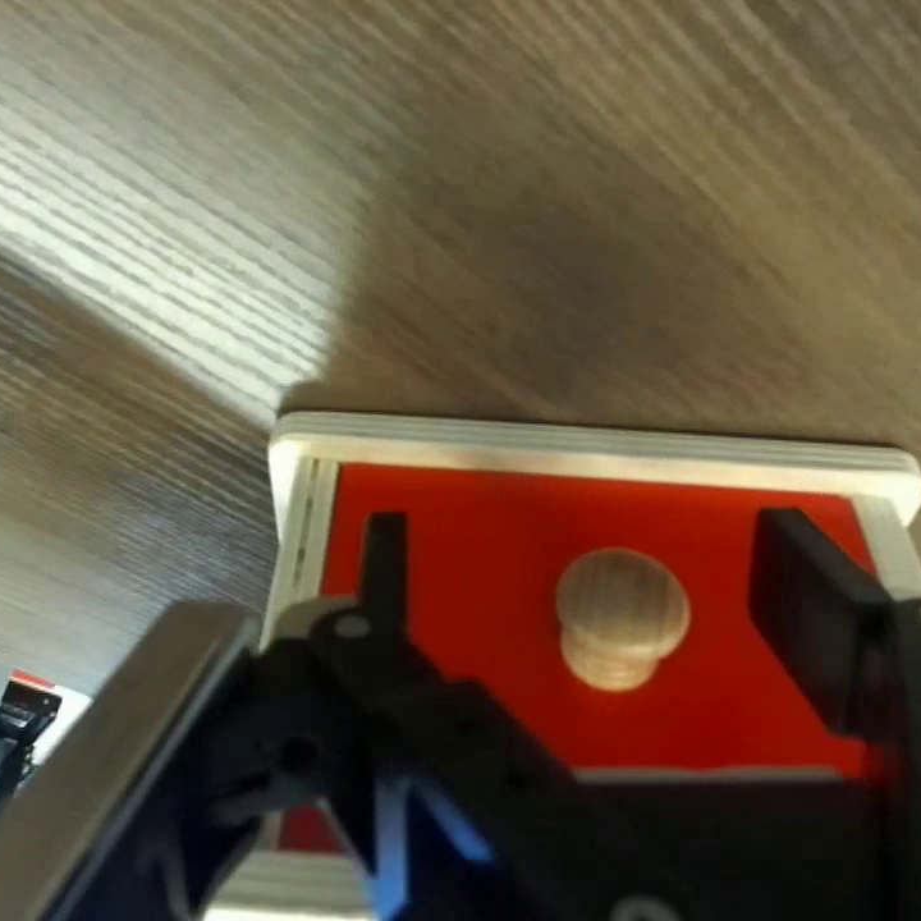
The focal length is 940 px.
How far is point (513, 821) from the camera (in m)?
0.080
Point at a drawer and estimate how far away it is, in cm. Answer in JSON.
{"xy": [511, 576], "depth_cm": 20.0}
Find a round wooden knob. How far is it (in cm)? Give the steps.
Position in the image: (622, 612)
Edges: (622, 548), (622, 691)
Span in pixels = 691 − 548 = 143 px
Physical span ≈ 2.7 cm
Depth = focal length × physical span ÷ span in pixels = 940 × 2.7 ÷ 143 = 17.7 cm
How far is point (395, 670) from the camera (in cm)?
11.0
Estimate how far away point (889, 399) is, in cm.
21.1
